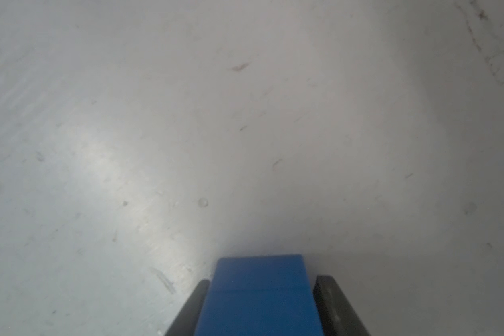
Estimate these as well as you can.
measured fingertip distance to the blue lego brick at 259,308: 2.1 centimetres
